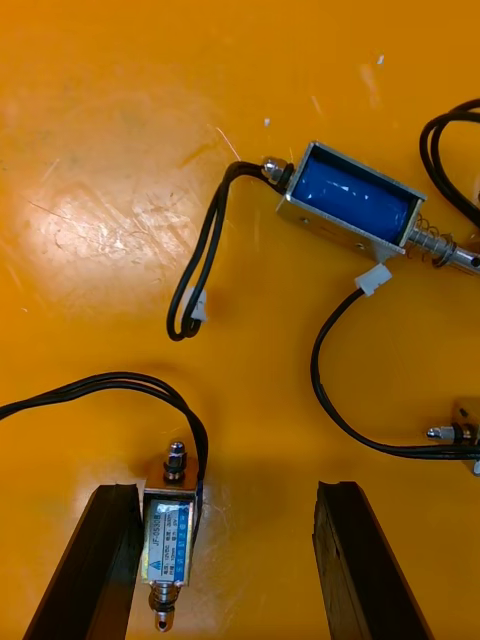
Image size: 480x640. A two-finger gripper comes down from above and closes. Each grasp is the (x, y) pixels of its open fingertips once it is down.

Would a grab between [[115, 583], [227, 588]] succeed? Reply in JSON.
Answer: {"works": true}

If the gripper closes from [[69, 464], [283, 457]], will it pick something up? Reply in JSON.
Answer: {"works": true}

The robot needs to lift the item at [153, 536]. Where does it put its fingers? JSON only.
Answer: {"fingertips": [[117, 525], [235, 531]]}

